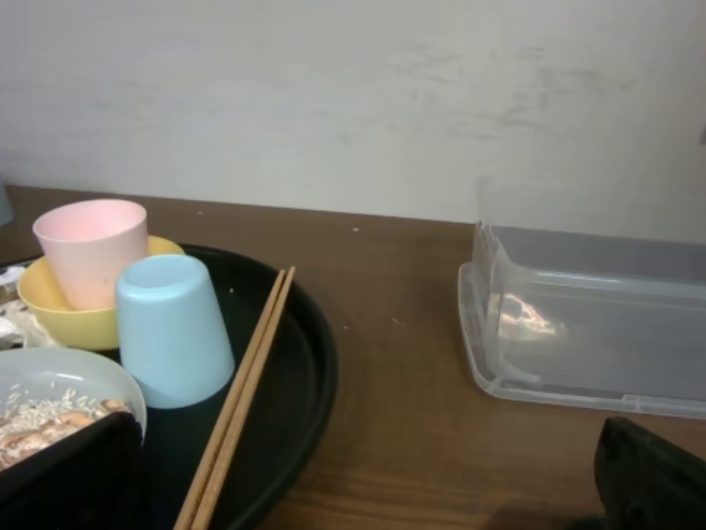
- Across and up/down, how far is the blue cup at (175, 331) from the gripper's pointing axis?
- left by 12.0 cm / down by 9.1 cm
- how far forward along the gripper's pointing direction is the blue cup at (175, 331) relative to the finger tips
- 18.0 cm
